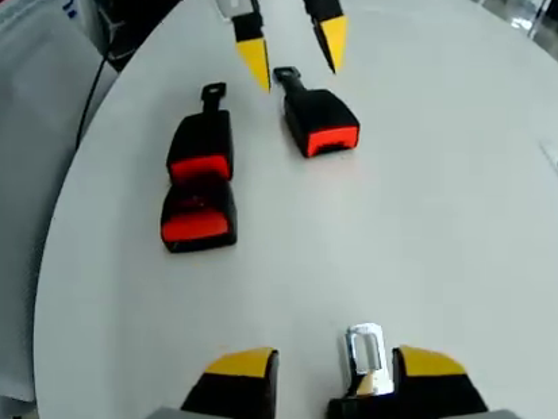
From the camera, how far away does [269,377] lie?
0.086 metres

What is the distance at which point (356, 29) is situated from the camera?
16.18 inches

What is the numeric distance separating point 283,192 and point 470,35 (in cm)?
64.7

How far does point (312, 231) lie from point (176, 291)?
0.336 feet

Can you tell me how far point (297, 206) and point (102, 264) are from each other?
0.525 ft

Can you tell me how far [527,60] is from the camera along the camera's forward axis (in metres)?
0.451

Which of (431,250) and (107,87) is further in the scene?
(107,87)

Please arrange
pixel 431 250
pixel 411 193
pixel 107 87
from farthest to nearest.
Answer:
pixel 107 87 > pixel 411 193 > pixel 431 250

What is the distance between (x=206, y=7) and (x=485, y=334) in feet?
2.440

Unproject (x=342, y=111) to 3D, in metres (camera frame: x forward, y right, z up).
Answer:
(0.227, 0.051, 0.083)

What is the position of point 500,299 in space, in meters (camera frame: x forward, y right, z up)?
(0.157, 0.162, -0.066)

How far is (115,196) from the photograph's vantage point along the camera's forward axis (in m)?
0.224

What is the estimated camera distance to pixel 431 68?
13.34 inches

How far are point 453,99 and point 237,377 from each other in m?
0.370

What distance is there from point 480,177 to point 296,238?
186 mm

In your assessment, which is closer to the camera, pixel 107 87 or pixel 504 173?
pixel 504 173

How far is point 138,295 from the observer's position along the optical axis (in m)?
0.175

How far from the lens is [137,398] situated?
13.6 centimetres

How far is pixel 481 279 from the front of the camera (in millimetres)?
167

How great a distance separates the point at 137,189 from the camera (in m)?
0.226

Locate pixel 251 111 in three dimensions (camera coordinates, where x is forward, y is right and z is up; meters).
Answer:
(0.275, -0.029, 0.098)

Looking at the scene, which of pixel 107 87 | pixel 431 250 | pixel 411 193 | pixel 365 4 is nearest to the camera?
pixel 431 250

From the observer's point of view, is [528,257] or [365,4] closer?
[528,257]
